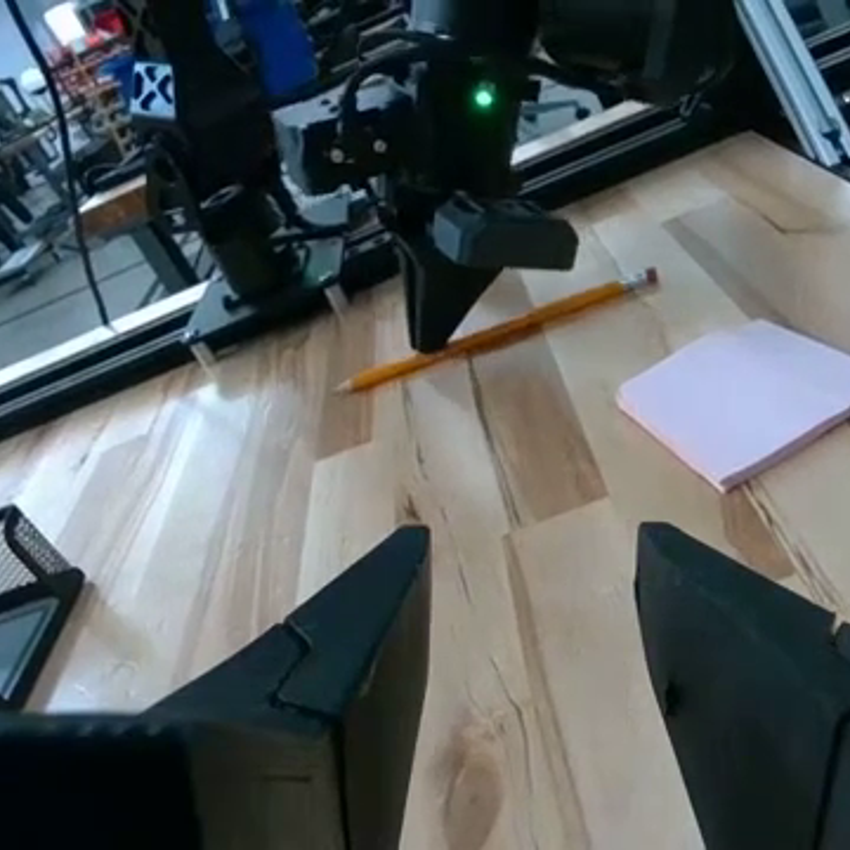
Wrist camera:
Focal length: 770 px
gap between jaw tips and the pencil, in metres? Just the number.
0.330

